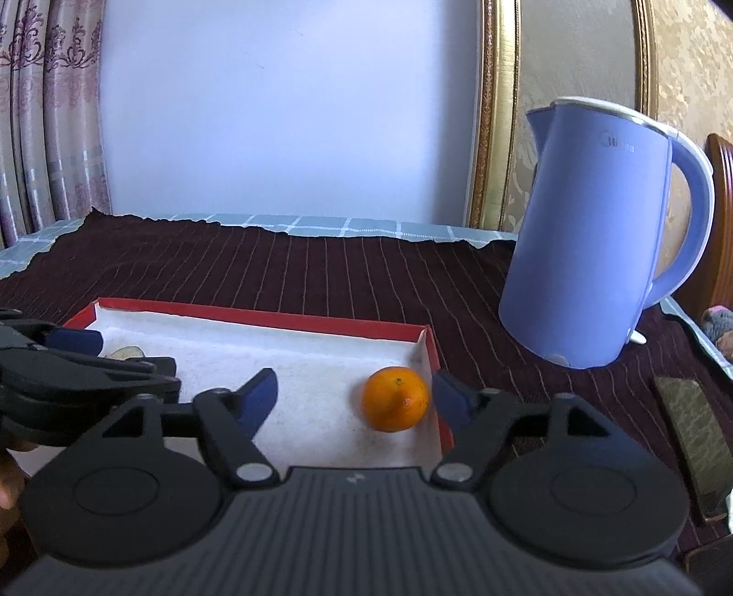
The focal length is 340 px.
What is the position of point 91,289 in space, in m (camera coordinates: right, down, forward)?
(-0.343, -0.003, 0.346)

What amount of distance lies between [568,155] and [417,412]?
0.23 metres

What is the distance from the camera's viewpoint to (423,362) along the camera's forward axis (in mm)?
241

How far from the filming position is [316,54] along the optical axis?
2.159 ft

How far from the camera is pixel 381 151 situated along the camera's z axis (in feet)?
2.44

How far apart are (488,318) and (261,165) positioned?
719mm

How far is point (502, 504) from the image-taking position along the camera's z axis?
45 mm

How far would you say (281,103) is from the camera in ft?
2.41

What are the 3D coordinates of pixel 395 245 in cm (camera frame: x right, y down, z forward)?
(5.6, -6.6, 47.7)

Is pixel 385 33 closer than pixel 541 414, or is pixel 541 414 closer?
pixel 541 414

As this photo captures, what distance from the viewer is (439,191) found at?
0.76 metres

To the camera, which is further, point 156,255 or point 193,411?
point 156,255

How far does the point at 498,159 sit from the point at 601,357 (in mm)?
465

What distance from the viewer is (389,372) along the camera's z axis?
0.21 metres

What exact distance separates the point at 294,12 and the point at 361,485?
3.004 feet

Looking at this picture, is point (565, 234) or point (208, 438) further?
point (565, 234)

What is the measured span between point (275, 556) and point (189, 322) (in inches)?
10.37

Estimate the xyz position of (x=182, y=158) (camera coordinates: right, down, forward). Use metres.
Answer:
(-0.511, -0.391, 0.857)

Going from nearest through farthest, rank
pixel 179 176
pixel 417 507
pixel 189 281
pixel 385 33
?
pixel 417 507 → pixel 189 281 → pixel 385 33 → pixel 179 176

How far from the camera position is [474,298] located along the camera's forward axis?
14.26 inches

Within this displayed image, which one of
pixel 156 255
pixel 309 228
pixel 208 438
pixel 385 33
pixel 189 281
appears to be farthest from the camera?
pixel 385 33

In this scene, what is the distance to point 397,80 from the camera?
65.4 centimetres

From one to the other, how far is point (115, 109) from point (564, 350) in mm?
1320
